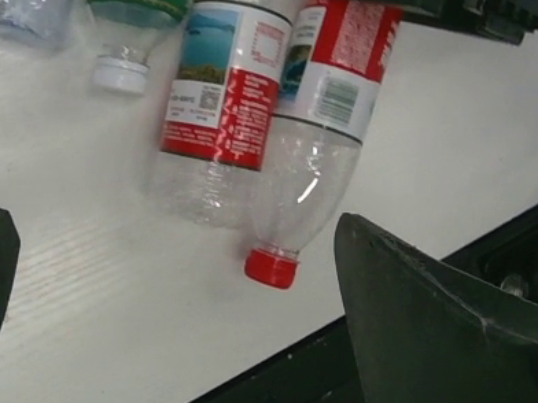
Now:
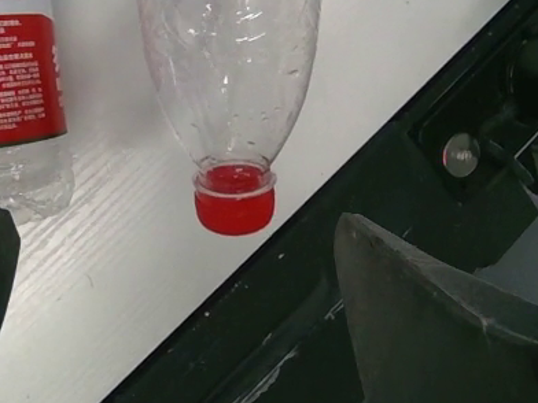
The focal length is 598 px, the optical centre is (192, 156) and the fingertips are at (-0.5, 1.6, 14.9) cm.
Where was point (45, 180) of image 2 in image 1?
[237, 199]
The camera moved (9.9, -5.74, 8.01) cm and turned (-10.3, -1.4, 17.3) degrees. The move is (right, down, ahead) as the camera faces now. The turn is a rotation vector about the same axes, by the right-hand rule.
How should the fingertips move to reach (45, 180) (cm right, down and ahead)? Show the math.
In image 1: (237, 199)
Lens distortion: small
Without the rotation = (237, 199) rotated by (10.3, 1.4, -17.3) degrees = (246, 75)
Shift in x = 246 - 45 = 201 px
Pixels from centre = 246 - 192 = 54 px
Depth = (focal length × move right - pixels from centre × move ahead) / shift = (598 × 9.9 - 54 × 8.01) / 201 = (5920.2 - 432.54) / 201 = 5487.66 / 201 = 27.3 cm
Right of the camera = (x - centre x) × depth / focal length = (45 - 192) × 27.3 / 598 = -6.7 cm
Down from the camera = (y - centre y) × depth / focal length = (180 - 156) × 27.3 / 598 = 1.1 cm
From the fingertips = (right, down, depth) - fingertips = (-6.7, 1.1, 27.3) - (-0.5, 1.6, 14.9) = (-6.2, -0.5, 12.4) cm
Would the fingertips close on that exact spot? no
